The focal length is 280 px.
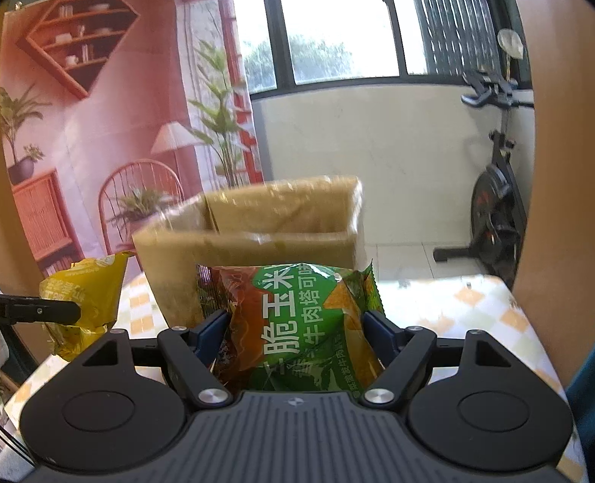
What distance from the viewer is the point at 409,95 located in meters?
1.333

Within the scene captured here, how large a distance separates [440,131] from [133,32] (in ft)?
5.370

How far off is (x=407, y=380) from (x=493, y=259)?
1449 mm

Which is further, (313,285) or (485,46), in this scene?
(485,46)

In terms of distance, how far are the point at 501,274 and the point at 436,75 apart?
1.149 metres

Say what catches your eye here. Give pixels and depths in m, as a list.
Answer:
- green-and-brown foil snack bag [298, 316]: 0.116 m

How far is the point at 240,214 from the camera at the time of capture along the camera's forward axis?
504 mm

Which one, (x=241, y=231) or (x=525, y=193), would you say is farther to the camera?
(x=525, y=193)

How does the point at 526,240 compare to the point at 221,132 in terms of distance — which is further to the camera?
the point at 221,132

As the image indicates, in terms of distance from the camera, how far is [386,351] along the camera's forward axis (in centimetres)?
9.7

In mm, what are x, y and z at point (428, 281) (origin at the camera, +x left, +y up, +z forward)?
(-264, -80, 527)

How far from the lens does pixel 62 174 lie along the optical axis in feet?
2.558

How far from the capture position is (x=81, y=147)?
821 millimetres

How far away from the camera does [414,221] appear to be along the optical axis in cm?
164.0

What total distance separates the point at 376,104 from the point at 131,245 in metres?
1.434

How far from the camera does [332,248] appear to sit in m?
0.266

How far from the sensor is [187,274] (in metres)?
0.338

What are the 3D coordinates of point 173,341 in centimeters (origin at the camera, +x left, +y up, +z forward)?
(3.9, -3.2, 8.0)
